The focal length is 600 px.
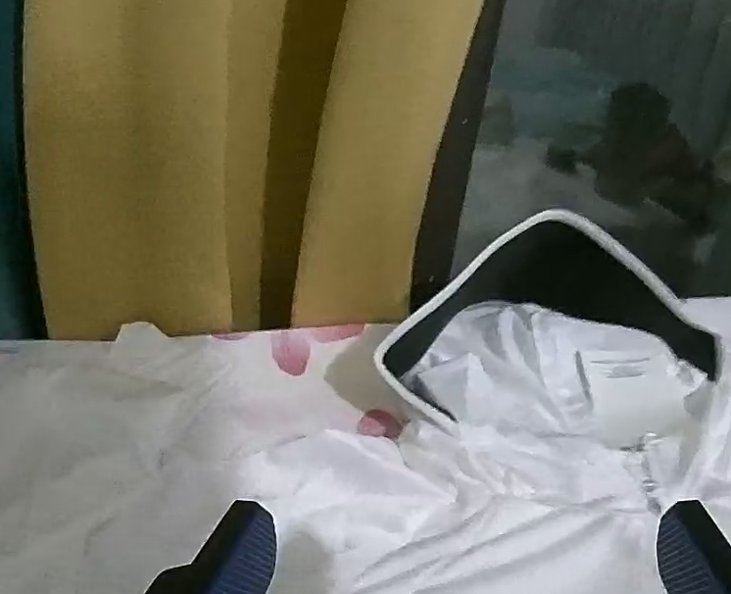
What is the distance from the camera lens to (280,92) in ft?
1.205

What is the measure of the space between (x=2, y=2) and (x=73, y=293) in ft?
0.617

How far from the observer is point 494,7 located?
0.413 metres

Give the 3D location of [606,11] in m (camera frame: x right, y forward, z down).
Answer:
(0.282, 0.650, -0.362)

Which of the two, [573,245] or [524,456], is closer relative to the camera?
[524,456]

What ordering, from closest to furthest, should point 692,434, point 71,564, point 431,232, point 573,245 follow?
point 71,564 → point 692,434 → point 573,245 → point 431,232

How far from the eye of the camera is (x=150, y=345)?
1.239 feet

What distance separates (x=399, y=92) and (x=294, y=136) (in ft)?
0.272

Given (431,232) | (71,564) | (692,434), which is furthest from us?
(431,232)

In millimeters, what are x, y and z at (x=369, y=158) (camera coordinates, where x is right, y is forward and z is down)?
(1, 346, -80)

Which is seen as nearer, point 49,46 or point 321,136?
point 49,46

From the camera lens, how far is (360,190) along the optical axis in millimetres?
358

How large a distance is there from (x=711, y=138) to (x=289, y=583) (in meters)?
0.926

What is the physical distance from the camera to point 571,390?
0.385m

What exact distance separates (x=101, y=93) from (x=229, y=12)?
0.259 feet

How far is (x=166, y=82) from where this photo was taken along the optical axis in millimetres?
286

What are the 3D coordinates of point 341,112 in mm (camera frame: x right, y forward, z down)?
(-15, 324, -101)

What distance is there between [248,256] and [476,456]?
0.211 m

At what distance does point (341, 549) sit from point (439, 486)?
6.3 centimetres

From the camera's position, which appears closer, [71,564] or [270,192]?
[71,564]

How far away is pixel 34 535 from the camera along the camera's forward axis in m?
0.238

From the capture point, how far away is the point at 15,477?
26.6 cm

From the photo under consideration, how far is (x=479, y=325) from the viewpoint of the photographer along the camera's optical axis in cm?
44.0
